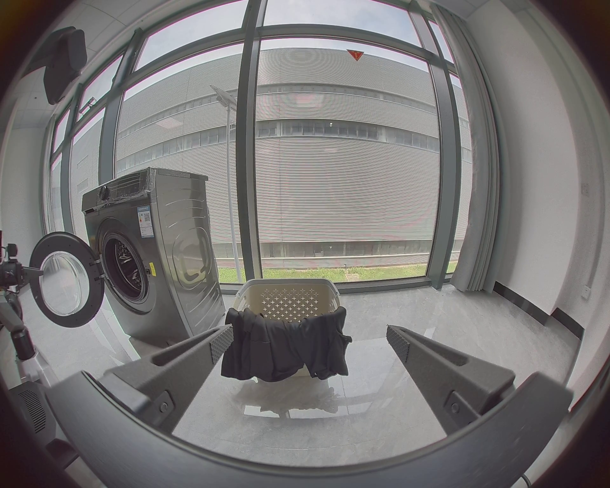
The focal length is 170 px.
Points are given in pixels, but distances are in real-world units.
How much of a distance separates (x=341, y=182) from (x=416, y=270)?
1.006m

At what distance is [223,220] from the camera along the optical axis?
1081mm

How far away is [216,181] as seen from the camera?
100.2cm

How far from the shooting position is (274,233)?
113.1 cm

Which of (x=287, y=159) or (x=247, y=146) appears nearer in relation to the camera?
(x=247, y=146)

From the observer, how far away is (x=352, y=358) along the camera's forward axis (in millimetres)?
650

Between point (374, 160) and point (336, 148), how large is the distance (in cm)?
27.6

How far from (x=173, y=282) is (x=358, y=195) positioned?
113.4cm

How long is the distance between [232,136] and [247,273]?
92.5 cm

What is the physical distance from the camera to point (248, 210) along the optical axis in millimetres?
941

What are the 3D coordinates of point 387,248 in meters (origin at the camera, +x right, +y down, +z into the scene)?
(0.632, 0.036, 1.195)

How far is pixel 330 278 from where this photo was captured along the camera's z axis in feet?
4.080

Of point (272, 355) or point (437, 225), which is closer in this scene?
point (272, 355)

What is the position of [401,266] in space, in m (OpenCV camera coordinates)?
(0.798, 0.189, 1.245)

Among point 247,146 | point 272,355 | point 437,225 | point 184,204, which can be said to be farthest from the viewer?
point 437,225

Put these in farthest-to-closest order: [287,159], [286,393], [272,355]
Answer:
[287,159] > [286,393] > [272,355]

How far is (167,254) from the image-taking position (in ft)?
1.623

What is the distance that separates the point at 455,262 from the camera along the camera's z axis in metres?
1.204

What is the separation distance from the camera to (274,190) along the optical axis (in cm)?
104.8

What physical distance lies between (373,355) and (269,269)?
871 mm

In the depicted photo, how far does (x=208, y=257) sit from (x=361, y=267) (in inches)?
41.20

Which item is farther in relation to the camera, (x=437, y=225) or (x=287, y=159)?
(x=437, y=225)

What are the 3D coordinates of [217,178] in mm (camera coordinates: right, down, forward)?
(-599, -444, 996)
